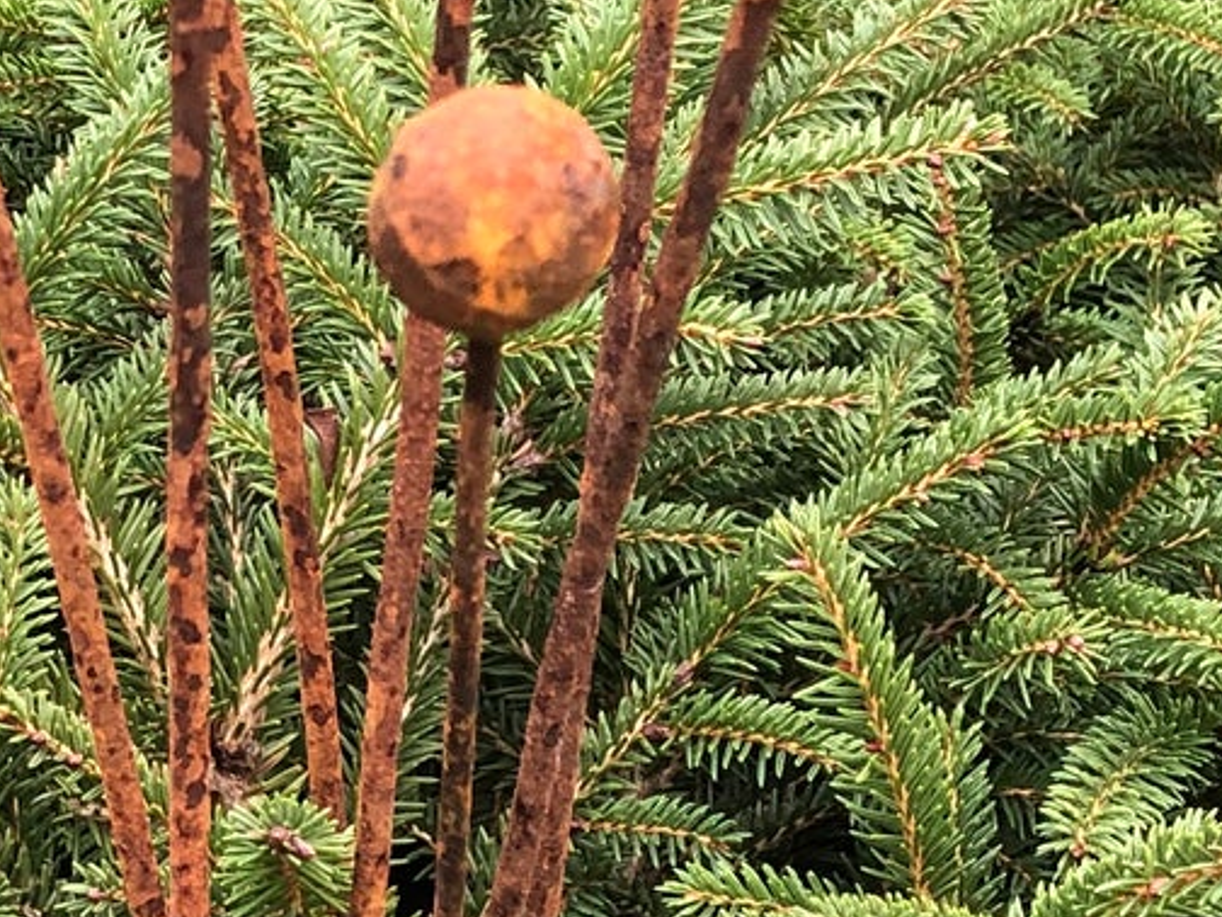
<question>If I'm looking through this camera, how far away is the cluster of metal flower stakes at (435, 188) (cm)?</question>
<answer>72.1 centimeters.</answer>
<question>Give an estimate of the distance between the rusty metal ball at (490, 212) and the rusted steel stem at (231, 57). Answer in cm.</question>
<answer>14.7 centimeters.</answer>
<question>Along the viewing direction, how far away is the thin metal rod at (420, 379) (cm)?</question>
<answer>89.7 centimeters.</answer>
<question>Determine whether the rusted steel stem at (231, 57) or the rusty metal ball at (490, 212) is closer to the camera.</question>
<answer>The rusty metal ball.</answer>
<question>the depth at the point at (1065, 534) (cm)?</question>
<answer>112.1 centimeters.</answer>
<question>need distance the point at (260, 750) to the thin metal rod at (420, 379)
Answer in cm.</question>
<answer>19.0 centimeters.</answer>
<question>Compute the norm of the vector from the cluster of metal flower stakes at (435, 188) to the point at (854, 675). Answer in cm.</question>
<answer>32.9 centimeters.</answer>
